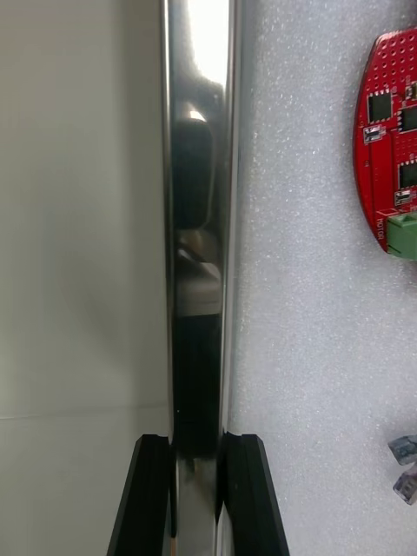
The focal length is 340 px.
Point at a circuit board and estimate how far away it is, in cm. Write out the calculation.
Pixel: (392, 192)
Opposite edges: (385, 34), (385, 251)
Span in pixels = 251 - 34 = 217 px
Actual span ≈ 5.9 cm
Depth = focal length × actual span / span in pixels = 340 × 5.9 / 217 = 9.2 cm
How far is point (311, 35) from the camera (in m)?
0.087
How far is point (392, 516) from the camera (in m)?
0.154
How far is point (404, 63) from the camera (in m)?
0.089
